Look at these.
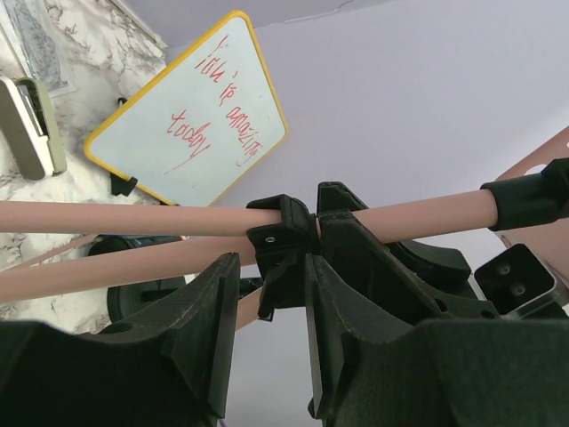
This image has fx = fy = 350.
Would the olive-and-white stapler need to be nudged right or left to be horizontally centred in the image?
right
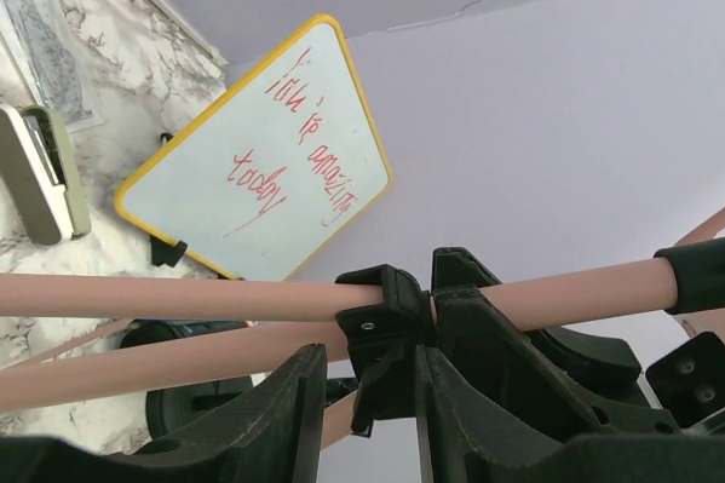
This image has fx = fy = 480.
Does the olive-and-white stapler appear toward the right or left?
left
